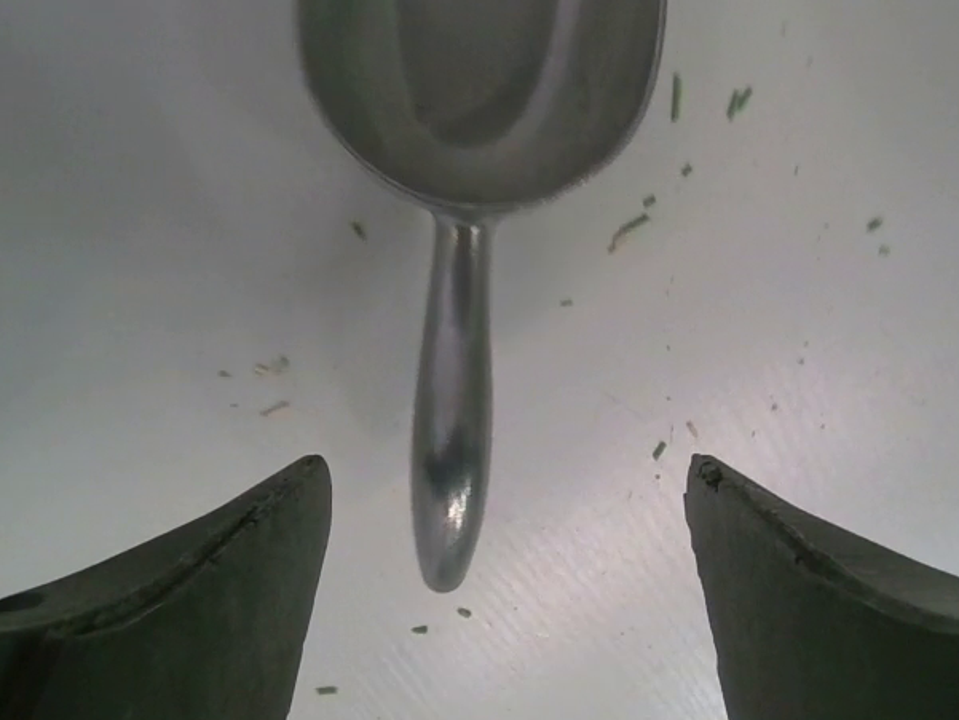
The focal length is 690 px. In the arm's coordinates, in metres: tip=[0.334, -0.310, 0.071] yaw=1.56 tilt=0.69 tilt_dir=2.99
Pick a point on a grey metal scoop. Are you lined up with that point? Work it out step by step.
Grey metal scoop: at (484, 94)
Where the gripper would land if lowered vertically: (498, 442)
Error right in the picture: about 0.001 m
Error up in the picture: about 0.087 m
Picture right, in the arm's axes = (cos(yaw), sin(yaw)) = (cos(1.56), sin(1.56)) = (0.011, 1.000)
Picture up, in the arm's axes = (-sin(yaw), cos(yaw)) = (-1.000, 0.011)
Move = error right * picture right + error up * picture up = 0.001 * (0.011, 1.000) + 0.087 * (-1.000, 0.011) = (-0.087, 0.002) m
Target = tip + move = (0.334, -0.310) + (-0.087, 0.002) = (0.247, -0.308) m
Length of the move = sqrt((-0.087)^2 + 0.002^2) = 0.087 m
Lined up (within 0.02 m)? 0.087 >= 0.02, so no
